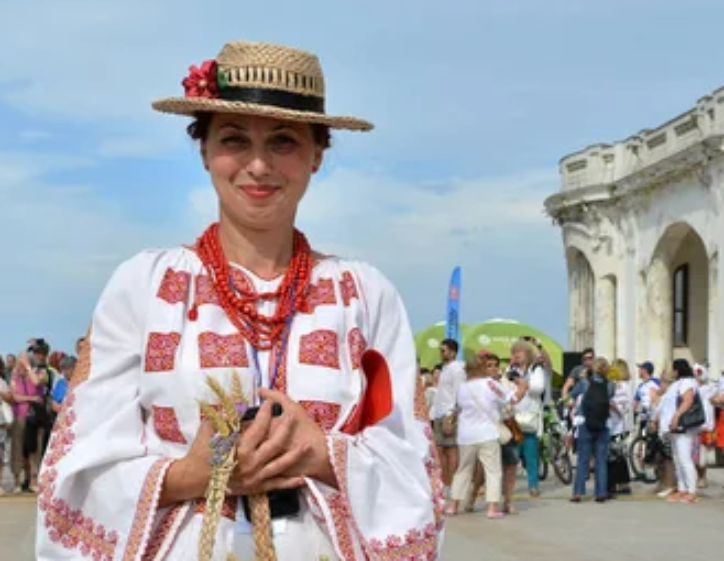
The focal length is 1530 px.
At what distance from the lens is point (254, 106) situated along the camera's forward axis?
9.12ft

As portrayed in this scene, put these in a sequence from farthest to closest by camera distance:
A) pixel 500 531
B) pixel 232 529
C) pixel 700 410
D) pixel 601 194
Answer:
pixel 601 194 → pixel 700 410 → pixel 500 531 → pixel 232 529

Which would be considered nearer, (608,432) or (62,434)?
(62,434)

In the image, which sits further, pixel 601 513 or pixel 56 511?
pixel 601 513

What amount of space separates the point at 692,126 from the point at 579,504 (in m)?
15.4

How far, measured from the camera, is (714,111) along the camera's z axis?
29.5 meters

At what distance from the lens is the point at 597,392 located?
17214 millimetres

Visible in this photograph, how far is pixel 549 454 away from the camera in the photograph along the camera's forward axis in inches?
835

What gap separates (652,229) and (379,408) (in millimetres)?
31139

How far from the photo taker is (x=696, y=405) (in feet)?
57.7

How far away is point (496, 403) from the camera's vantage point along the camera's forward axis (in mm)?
15943

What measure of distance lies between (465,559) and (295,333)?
941cm

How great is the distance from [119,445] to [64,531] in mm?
189

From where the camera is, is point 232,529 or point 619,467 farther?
point 619,467

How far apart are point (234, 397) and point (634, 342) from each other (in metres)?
32.4

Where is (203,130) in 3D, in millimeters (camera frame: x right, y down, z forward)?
(-305, -288, 2972)

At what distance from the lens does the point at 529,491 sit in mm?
19266

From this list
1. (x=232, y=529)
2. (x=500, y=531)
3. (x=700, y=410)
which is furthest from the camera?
(x=700, y=410)

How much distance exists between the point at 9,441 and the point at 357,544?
18846 mm

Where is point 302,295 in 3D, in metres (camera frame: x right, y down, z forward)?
(-0.11, 0.03, 2.87)

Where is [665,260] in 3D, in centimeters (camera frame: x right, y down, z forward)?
(666, -43, 3340)

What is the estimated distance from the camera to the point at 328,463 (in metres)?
2.63

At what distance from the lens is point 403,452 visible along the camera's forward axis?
2.75 m
